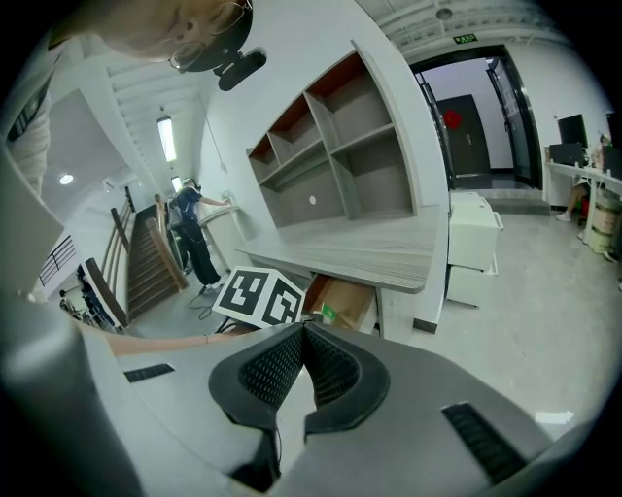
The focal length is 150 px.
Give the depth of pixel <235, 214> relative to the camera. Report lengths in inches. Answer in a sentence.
In camera coordinates, pixel <235, 214> has a depth of 70.6 inches.

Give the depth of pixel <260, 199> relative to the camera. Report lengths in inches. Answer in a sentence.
In camera coordinates, pixel <260, 199> has a depth of 47.9 inches.

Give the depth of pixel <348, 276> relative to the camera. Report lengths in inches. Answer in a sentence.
In camera coordinates, pixel <348, 276> has a depth of 9.8 inches.

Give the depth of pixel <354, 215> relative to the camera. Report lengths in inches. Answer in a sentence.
In camera coordinates, pixel <354, 215> has a depth of 23.0 inches.

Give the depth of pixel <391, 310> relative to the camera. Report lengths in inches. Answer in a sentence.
In camera coordinates, pixel <391, 310> has a depth of 13.0 inches.

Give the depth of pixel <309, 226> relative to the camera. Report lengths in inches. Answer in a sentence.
In camera coordinates, pixel <309, 226> has a depth of 29.0 inches.

